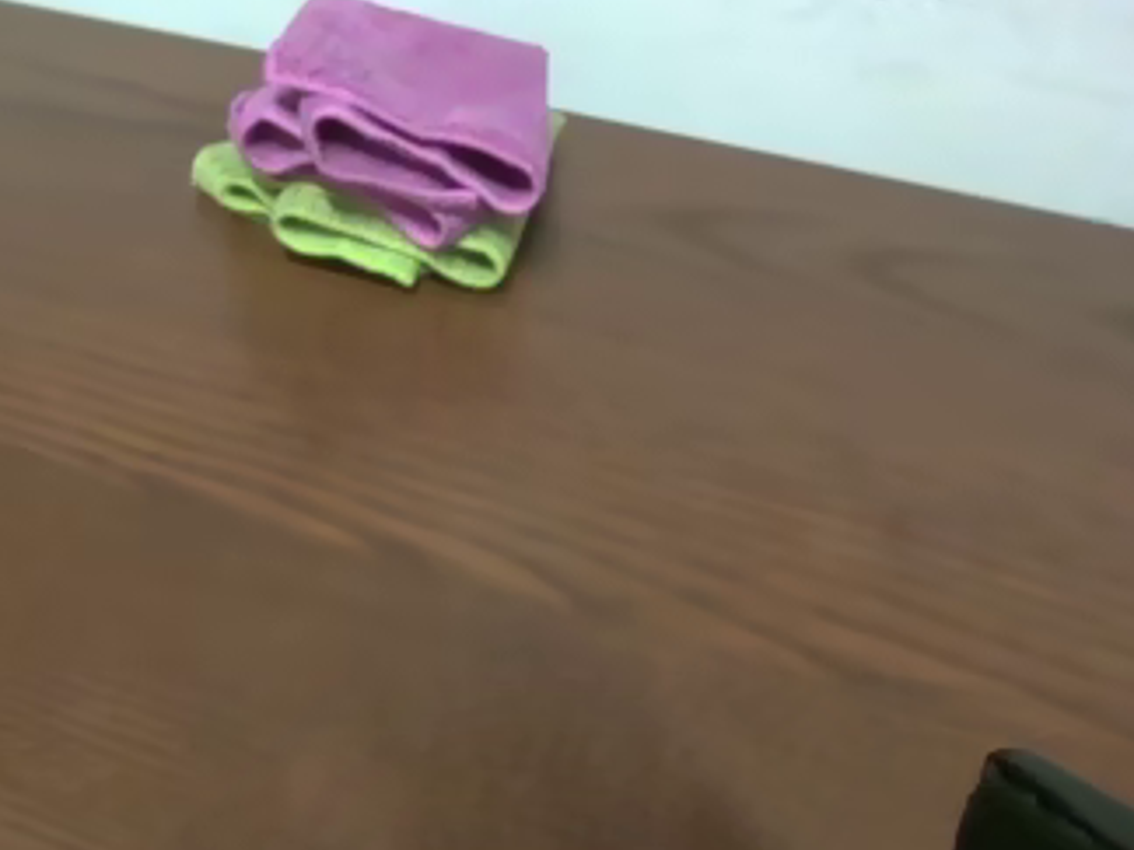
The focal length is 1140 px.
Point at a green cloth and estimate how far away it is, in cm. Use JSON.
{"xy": [330, 225], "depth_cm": 44.8}
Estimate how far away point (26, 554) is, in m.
0.327
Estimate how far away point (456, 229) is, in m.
0.447
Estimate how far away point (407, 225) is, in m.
0.448
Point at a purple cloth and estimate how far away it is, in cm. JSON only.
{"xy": [400, 106], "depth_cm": 43.8}
